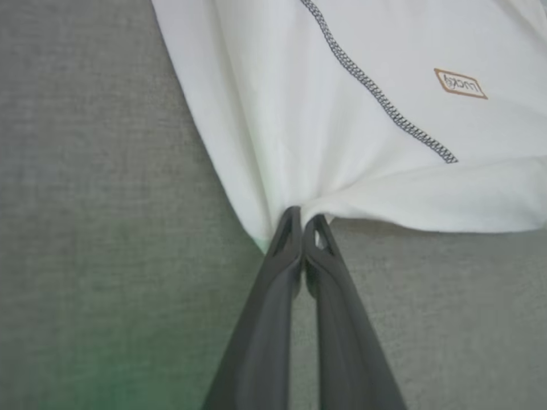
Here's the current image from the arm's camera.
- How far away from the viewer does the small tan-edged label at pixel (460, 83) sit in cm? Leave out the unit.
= 18.3
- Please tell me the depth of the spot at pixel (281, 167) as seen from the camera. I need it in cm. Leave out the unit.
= 11.0
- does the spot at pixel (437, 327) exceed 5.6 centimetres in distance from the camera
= yes
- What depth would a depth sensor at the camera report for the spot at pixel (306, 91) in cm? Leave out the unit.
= 12.8
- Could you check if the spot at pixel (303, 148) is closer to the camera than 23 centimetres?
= yes
